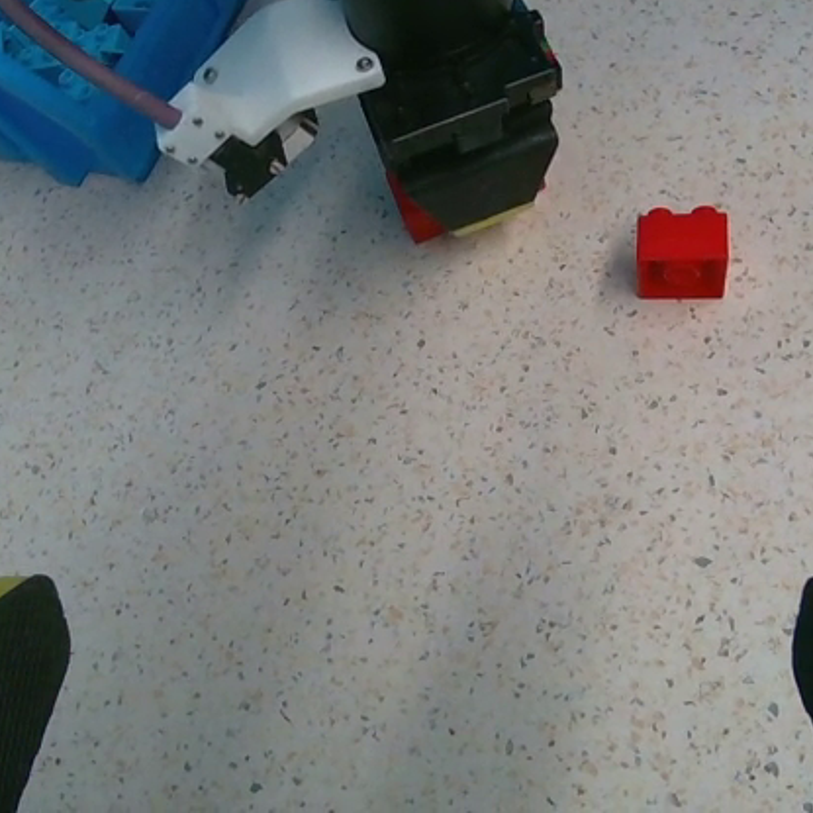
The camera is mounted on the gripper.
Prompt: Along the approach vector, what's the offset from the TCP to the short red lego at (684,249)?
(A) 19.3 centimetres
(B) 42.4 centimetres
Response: (A)

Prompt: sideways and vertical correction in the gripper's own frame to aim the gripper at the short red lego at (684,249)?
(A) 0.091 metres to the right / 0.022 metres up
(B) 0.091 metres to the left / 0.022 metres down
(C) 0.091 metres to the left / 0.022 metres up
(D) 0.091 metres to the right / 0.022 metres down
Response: (D)

